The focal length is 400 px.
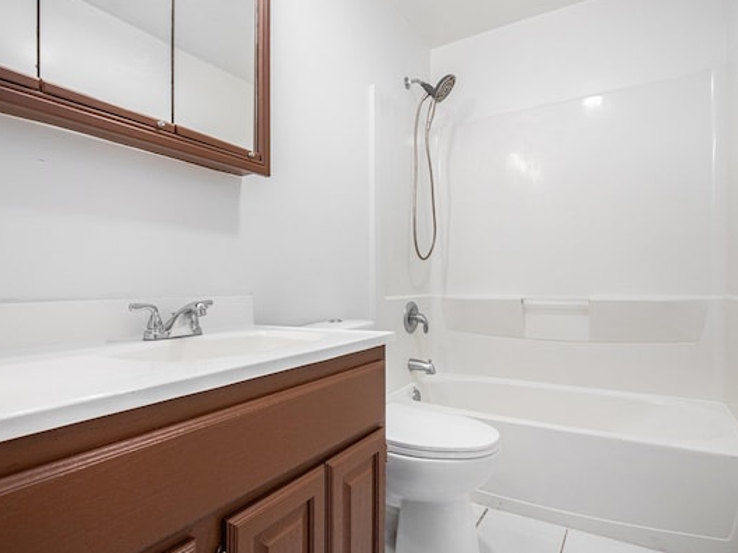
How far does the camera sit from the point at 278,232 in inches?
58.2

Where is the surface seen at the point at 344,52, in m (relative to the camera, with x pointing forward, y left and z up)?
(1.80, 0.10, 1.00)

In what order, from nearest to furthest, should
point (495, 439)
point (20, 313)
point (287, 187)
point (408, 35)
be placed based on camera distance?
1. point (20, 313)
2. point (495, 439)
3. point (287, 187)
4. point (408, 35)

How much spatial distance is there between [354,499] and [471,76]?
2.41m

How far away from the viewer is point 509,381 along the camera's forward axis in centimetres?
219

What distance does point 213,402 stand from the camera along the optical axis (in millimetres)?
623

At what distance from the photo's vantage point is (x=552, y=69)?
2195 mm

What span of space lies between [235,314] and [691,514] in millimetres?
1718

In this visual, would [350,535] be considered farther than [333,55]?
No

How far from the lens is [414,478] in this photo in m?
1.23

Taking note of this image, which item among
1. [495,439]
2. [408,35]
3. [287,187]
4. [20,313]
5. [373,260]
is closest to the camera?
[20,313]

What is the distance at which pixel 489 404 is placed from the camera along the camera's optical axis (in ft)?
7.23

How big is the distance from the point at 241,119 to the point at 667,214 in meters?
1.96

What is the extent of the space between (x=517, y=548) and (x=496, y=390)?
849mm

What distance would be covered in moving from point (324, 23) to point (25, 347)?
61.3 inches

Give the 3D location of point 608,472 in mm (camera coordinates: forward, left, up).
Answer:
(1486, -916, -749)

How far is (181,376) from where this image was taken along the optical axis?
1.91 ft

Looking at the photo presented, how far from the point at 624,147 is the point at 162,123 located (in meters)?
2.07

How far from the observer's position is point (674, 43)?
190 cm

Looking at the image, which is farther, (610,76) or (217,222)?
(610,76)

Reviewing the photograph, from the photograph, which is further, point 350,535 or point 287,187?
point 287,187

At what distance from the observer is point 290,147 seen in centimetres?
154

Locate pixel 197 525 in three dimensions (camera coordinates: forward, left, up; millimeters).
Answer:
(592, 247, -362)
